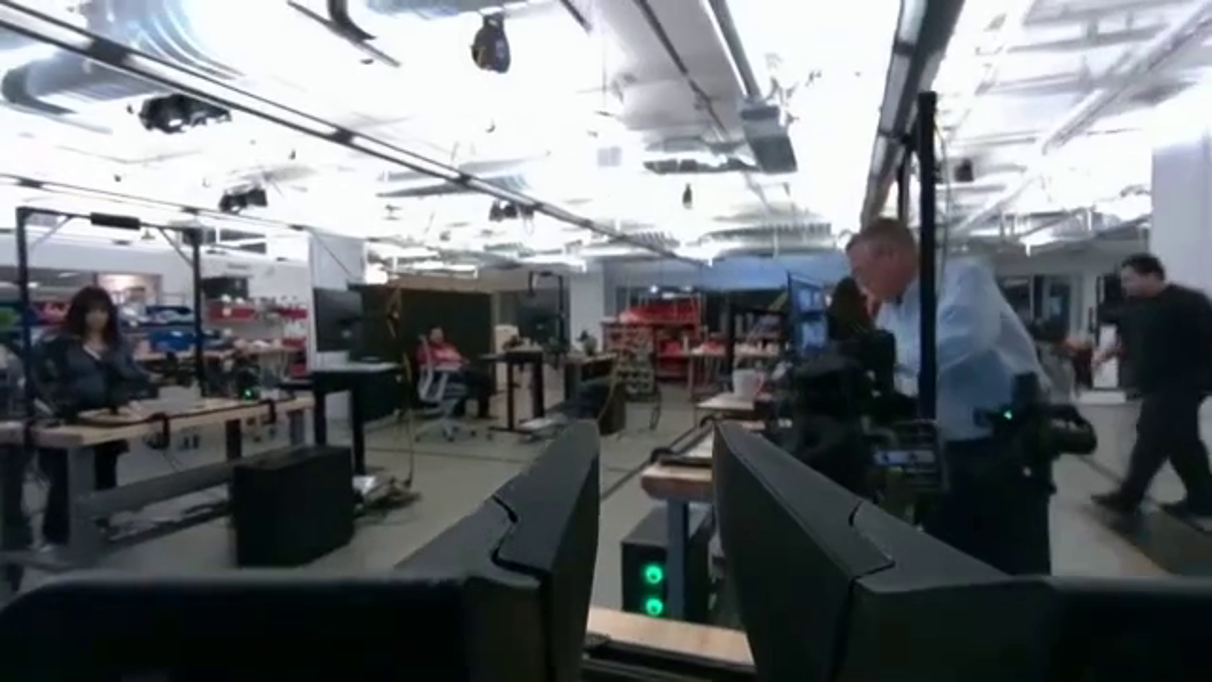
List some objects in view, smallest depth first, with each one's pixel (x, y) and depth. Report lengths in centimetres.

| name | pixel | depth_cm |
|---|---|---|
| black camera rig | [851, 423] | 55.5 |
| wooden workbench | [728, 646] | 79.8 |
| wooden workbench | [688, 484] | 175.9 |
| black computer tower | [644, 578] | 223.8 |
| wooden workbench | [211, 412] | 314.9 |
| black box | [296, 508] | 325.4 |
| black standing desk | [360, 381] | 412.4 |
| black monitor | [338, 315] | 420.1 |
| office chair | [440, 391] | 539.6 |
| black partition panel | [472, 349] | 539.8 |
| black monitor | [538, 323] | 551.0 |
| black standing desk | [533, 358] | 554.2 |

